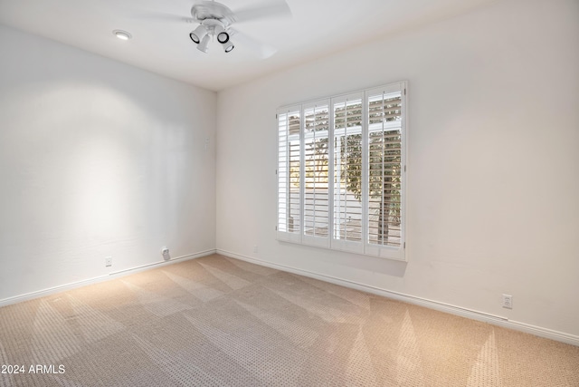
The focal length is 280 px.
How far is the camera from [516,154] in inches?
92.4

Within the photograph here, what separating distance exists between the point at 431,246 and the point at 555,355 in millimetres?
1111

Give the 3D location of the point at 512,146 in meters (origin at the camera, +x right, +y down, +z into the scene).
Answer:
(1.91, -0.40, 2.36)

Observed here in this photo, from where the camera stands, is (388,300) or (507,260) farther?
(388,300)

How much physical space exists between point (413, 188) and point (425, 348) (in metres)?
1.44

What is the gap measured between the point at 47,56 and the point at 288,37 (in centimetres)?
262

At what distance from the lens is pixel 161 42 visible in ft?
9.97

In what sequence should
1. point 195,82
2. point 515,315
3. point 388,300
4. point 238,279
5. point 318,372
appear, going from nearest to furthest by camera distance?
point 318,372 → point 515,315 → point 388,300 → point 238,279 → point 195,82

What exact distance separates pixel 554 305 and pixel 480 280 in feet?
1.63

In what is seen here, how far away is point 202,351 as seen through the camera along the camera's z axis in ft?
6.77

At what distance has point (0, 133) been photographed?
2.72m

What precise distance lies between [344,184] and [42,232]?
336 centimetres

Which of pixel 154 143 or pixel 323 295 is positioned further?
pixel 154 143

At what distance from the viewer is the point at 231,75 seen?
4.02 m

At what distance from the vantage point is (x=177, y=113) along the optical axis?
4219 mm

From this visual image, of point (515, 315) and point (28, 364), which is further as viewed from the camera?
point (515, 315)

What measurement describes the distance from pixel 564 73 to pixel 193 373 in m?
3.52

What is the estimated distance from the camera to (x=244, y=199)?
4.34 m

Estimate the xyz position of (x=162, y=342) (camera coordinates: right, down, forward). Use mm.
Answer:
(-1001, 1169, 2174)

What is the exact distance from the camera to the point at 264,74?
4.00 meters

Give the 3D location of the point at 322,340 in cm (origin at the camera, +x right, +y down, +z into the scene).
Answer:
(26, 116, 219)

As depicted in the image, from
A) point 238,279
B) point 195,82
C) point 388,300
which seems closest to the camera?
point 388,300

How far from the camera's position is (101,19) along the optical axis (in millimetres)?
2631
